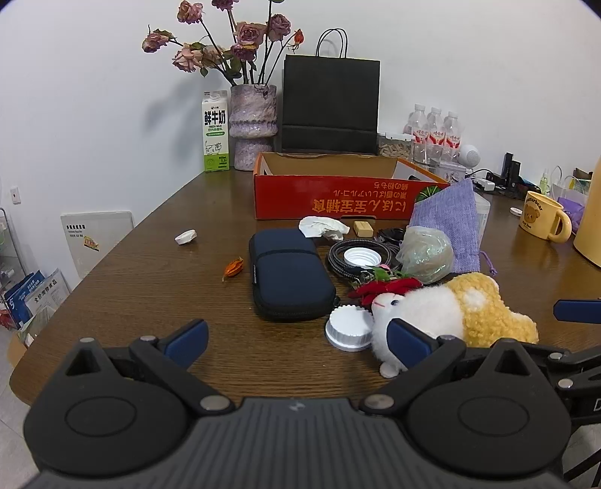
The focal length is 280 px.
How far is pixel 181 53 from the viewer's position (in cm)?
48.7

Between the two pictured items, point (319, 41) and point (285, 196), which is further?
point (319, 41)

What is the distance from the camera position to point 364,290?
0.707 ft

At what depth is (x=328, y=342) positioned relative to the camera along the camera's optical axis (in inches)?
8.51

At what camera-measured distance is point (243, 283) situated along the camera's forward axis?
285mm

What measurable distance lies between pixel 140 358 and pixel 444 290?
19.9 cm

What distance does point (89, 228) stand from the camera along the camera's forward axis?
0.938 metres

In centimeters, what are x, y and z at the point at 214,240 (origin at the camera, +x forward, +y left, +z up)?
(36.7, 11.2, 1.6)

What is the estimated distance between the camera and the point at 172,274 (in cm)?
29.6

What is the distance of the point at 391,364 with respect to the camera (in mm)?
178

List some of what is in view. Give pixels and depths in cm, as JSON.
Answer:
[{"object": "dark blue case", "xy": [289, 274], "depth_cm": 25.2}, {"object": "red box", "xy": [338, 196], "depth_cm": 41.6}, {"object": "small white cap", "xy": [185, 237], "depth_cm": 34.8}, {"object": "white jar lid", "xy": [348, 328], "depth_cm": 20.7}, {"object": "crumpled tissue", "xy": [323, 227], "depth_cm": 33.2}, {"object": "orange husk", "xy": [233, 268], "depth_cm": 28.9}]

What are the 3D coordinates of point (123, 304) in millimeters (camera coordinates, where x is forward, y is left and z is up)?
(244, 178, -53)

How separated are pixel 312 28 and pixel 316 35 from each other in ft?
0.095

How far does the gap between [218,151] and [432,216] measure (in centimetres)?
61.1

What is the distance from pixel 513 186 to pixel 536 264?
0.648 metres

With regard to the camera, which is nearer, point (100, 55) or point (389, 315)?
point (389, 315)

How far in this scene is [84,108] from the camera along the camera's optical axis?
0.713 m

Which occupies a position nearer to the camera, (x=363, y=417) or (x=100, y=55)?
(x=363, y=417)
